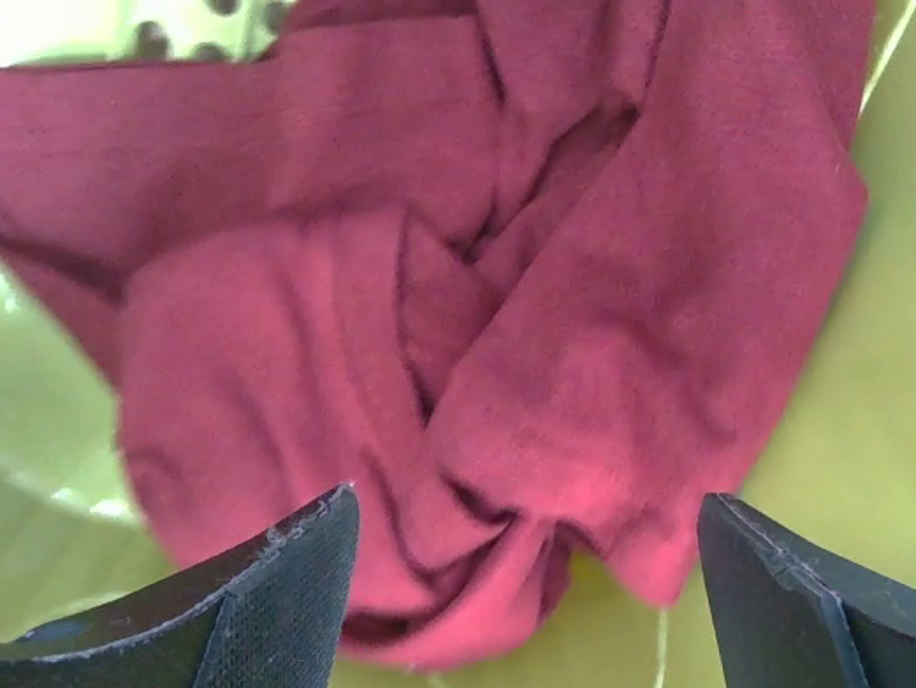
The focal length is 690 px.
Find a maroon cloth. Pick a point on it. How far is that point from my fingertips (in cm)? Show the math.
Where the fingertips would meet: pixel (532, 511), depth ≈ 14.9 cm
Maroon cloth: pixel (489, 263), depth ≈ 20.9 cm
Ahead = object depth − fingertip depth = 20.9 − 14.9 = 6.0 cm
Right of the fingertips ≈ -1.4 cm
Down from the fingertips ≈ -6.7 cm
Distance = √(ahead² + right² + down²) = √(6.0² + (-1.4)² + (-6.7)²) = 9.1 cm
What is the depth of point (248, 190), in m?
0.201
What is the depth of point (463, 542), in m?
0.194
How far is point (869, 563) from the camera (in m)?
0.162
